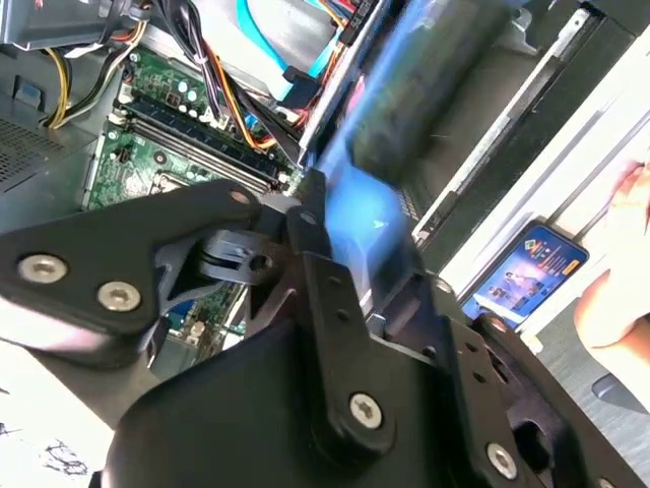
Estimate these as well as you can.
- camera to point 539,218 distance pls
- 409 millimetres
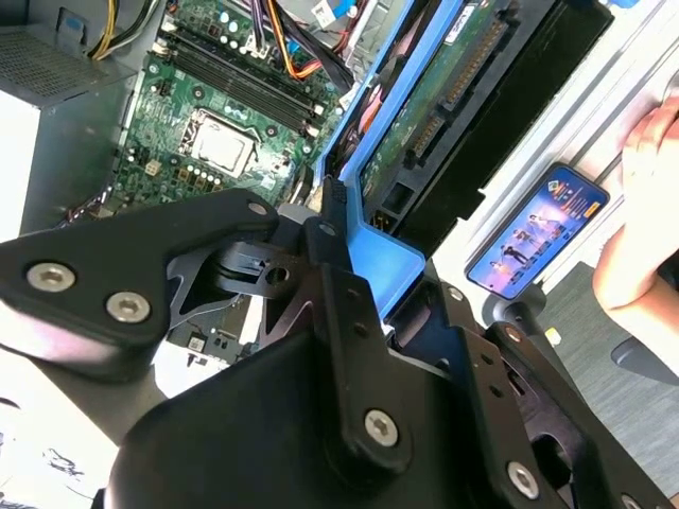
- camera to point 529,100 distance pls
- 108 millimetres
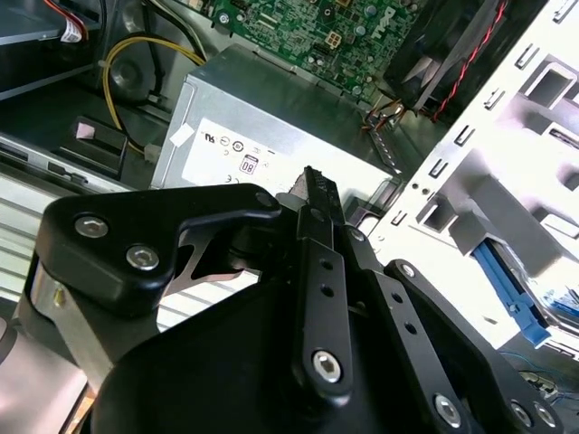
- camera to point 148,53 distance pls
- 326 millimetres
